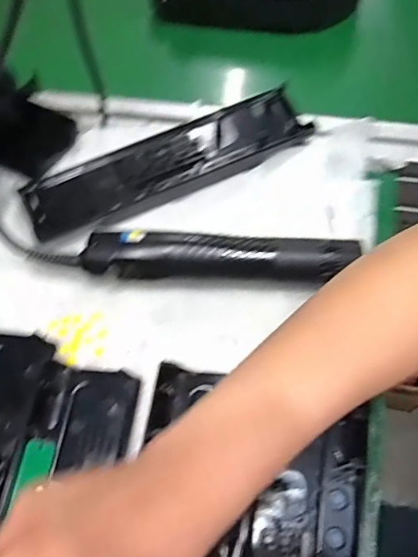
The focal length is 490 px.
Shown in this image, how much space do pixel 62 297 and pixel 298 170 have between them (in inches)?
8.45

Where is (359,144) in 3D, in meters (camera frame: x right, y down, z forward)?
(0.126, -0.112, 0.427)

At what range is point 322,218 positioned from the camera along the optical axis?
38.9 cm

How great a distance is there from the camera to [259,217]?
38.5 cm

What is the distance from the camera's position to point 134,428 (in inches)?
12.29

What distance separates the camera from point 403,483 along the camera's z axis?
962 millimetres

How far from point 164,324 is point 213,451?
0.142 m

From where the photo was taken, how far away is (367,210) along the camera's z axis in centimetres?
39.6

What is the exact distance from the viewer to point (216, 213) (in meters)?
0.386

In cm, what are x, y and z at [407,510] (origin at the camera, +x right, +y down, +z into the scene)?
(20.0, 23.4, 48.5)

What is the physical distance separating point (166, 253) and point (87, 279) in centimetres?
6.2

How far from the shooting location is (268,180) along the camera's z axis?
1.339 feet

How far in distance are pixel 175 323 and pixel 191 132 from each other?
7.13 inches

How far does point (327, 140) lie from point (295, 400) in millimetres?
270

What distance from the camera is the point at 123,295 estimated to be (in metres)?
0.351

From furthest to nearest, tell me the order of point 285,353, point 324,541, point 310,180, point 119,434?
point 310,180, point 119,434, point 324,541, point 285,353

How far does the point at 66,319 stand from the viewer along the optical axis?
0.354m

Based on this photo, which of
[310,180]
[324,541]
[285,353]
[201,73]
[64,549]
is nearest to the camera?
[64,549]

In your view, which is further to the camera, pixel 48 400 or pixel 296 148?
pixel 296 148

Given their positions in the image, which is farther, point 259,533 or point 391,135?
point 391,135

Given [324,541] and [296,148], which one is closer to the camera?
[324,541]

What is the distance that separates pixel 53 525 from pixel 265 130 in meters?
0.351

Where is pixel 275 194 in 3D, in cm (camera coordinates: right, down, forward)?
(5.3, -6.6, 40.0)
